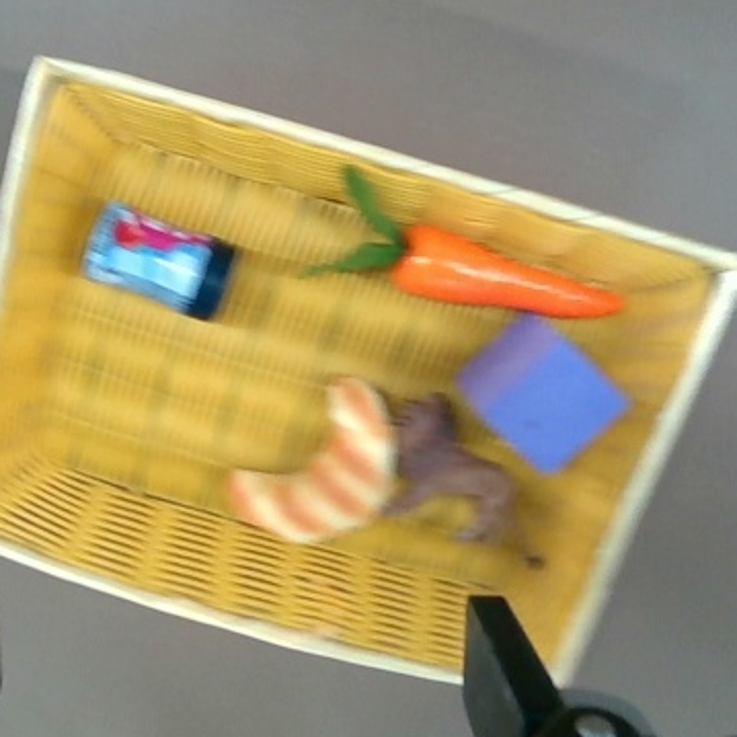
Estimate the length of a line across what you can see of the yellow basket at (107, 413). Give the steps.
Physical span ≈ 29.0 cm
Edge pixels: (256, 635), (395, 154)
Span in pixels = √((395 − 256)² + (635 − 154)²) = 501 px
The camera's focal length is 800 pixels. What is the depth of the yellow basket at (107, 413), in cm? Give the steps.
Depth = focal length × physical span / span in pixels = 800 × 29.0 / 501 = 46.3 cm
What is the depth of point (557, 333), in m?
0.442
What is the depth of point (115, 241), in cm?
43.1
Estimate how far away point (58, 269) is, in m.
0.470
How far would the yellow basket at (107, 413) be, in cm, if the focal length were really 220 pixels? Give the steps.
Depth = focal length × physical span / span in pixels = 220 × 29.0 / 501 = 12.7 cm
